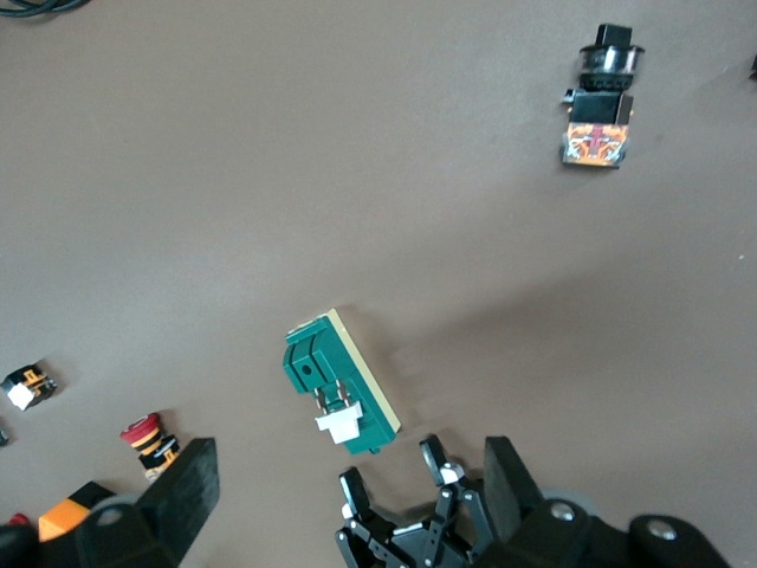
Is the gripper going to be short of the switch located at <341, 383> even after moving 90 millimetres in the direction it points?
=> yes
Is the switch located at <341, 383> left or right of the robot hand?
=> left
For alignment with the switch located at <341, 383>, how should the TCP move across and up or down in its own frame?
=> left by 19 millimetres / down by 42 millimetres
